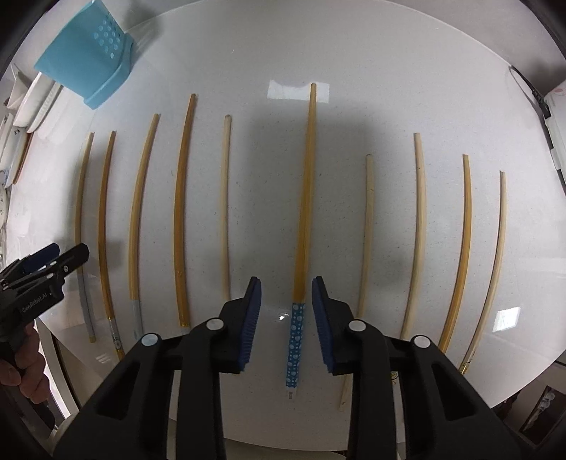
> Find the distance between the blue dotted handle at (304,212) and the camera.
roughly 13.3 cm
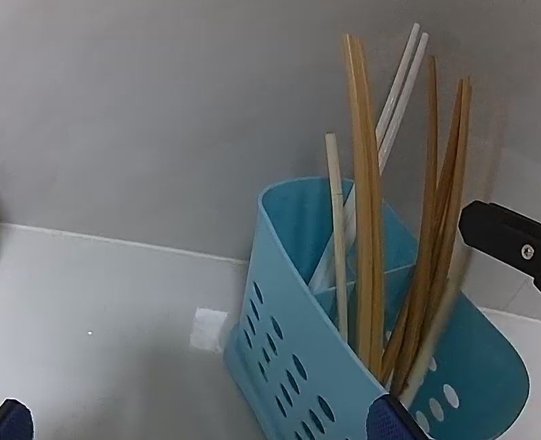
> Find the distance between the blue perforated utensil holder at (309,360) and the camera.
roughly 18.0 cm
